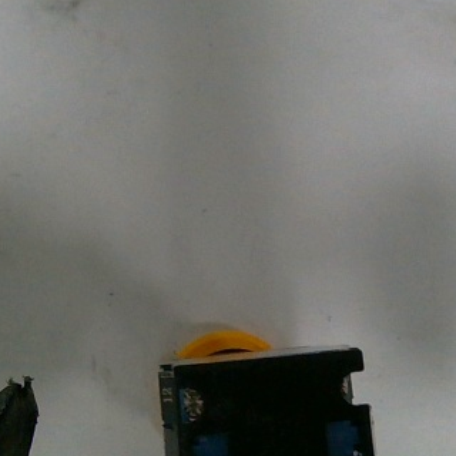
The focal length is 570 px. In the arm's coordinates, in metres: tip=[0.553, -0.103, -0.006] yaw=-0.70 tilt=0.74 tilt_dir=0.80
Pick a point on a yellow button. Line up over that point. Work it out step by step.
Yellow button: at (224, 342)
Where the gripper would land: (251, 388)
Offset right in the picture ≈ 0.001 m
Offset up in the picture ≈ 0.013 m
Picture right, in the arm's axes = (cos(yaw), sin(yaw)) = (cos(-0.70), sin(-0.70)) = (0.765, -0.644)
Picture up, in the arm's axes = (-sin(yaw), cos(yaw)) = (0.644, 0.765)
Move = offset right × picture right + offset up × picture up = 0.001 × (0.765, -0.644) + 0.013 × (0.644, 0.765) = (0.009, 0.009) m
Target = tip + move = (0.553, -0.103) + (0.009, 0.009) = (0.562, -0.094) m
Length of the move = √(0.009² + 0.009²) = 0.013 m
Lined up to begin with (within 0.02 m)? 0.013 < 0.02, so yes
